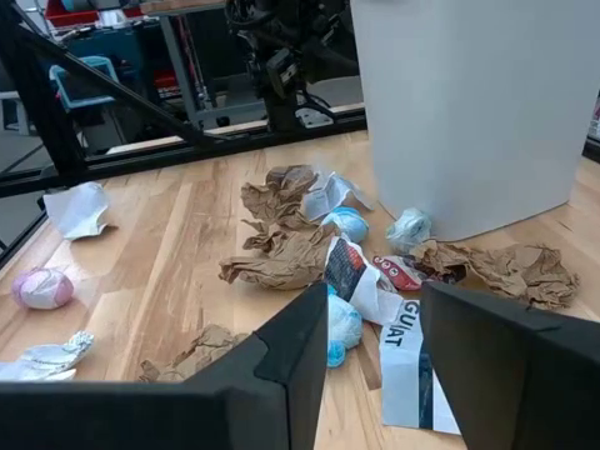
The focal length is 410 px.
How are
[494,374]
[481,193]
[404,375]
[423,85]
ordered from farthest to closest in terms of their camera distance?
[481,193] → [423,85] → [404,375] → [494,374]

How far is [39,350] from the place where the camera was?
0.331 m

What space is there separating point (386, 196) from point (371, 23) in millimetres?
180

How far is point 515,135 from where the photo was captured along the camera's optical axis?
1.103ft

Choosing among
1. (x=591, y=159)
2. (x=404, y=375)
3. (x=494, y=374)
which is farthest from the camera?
(x=591, y=159)

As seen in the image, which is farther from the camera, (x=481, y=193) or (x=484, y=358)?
(x=481, y=193)

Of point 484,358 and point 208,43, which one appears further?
point 208,43

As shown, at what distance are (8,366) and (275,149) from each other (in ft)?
1.581

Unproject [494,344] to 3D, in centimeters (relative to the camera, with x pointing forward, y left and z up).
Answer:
(6.7, -3.4, -2.1)

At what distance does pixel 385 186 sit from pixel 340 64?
18.8 centimetres

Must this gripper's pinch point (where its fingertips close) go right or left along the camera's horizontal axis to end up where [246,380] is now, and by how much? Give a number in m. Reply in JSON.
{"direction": "left", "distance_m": 0.027}

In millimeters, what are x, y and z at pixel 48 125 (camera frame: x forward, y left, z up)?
(664, 390, 155)

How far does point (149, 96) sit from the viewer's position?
7.965ft

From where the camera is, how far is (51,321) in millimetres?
388

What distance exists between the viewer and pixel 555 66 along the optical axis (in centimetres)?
31.5

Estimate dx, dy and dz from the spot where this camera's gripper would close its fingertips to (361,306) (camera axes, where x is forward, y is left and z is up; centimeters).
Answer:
(19.9, -2.8, -4.3)

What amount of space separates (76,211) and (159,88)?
2181 mm

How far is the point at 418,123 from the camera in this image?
1.102 ft

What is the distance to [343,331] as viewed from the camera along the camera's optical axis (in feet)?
0.931

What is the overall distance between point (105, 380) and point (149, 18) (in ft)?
8.059

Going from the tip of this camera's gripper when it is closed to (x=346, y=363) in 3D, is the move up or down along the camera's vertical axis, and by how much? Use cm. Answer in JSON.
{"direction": "down", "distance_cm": 7.8}

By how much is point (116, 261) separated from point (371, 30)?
35.6 centimetres

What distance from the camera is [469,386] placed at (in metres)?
0.075

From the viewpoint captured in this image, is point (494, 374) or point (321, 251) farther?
point (321, 251)

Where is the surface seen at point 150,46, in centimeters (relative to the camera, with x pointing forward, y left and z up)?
(239.5, 84.8, 102.0)

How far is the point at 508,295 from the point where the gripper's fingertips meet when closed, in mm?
216

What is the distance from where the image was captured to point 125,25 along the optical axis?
2268 millimetres
